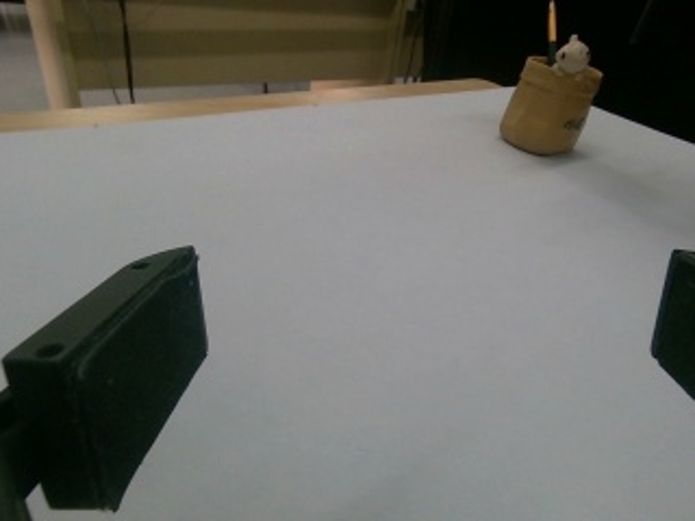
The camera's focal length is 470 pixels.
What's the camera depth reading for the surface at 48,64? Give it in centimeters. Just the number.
141.7

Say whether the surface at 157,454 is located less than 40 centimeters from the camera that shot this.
Yes

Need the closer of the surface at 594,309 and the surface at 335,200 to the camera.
surface at 594,309

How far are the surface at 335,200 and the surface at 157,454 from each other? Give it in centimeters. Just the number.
20.0

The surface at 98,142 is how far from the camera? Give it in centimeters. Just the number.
35.0

